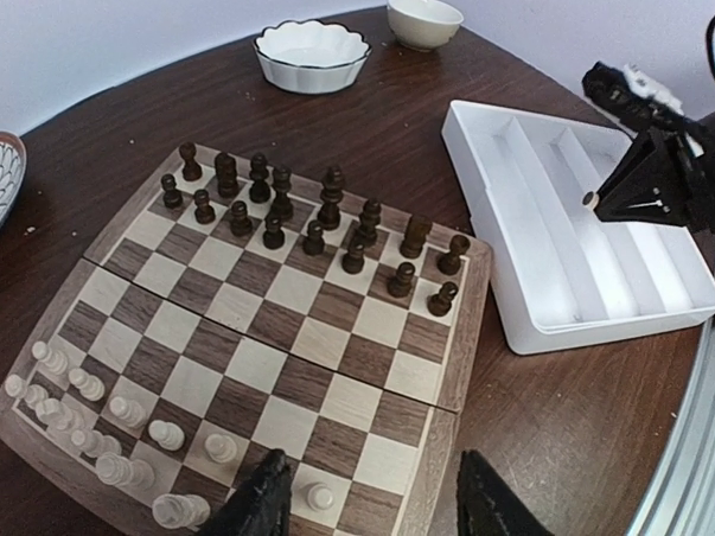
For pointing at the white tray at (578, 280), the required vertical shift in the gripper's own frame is down.
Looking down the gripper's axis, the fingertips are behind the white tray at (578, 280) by 22 cm.
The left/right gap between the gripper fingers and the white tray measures 18 cm to the right.
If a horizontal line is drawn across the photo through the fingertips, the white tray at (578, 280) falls above it.
